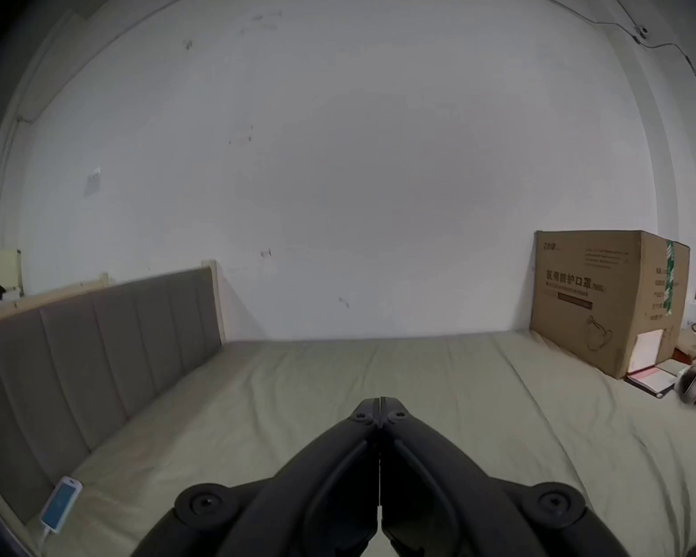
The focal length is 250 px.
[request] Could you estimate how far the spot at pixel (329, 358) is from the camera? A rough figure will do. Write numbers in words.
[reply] eight hundred eighty-four millimetres
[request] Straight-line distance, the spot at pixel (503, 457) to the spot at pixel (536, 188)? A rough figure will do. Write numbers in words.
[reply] one thousand two hundred millimetres
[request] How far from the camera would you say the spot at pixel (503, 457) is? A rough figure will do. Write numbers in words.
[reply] three hundred thirty-six millimetres
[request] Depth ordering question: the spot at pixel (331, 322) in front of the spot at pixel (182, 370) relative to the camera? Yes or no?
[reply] no
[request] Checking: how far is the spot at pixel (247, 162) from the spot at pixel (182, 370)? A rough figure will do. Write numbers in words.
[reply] eight hundred ninety-five millimetres
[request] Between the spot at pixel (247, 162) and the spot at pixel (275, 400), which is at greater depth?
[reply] the spot at pixel (247, 162)
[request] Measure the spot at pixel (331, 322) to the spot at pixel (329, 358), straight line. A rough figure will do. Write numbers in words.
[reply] two hundred thirty-four millimetres
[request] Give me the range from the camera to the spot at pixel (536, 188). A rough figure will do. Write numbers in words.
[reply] nine hundred seventy-three millimetres
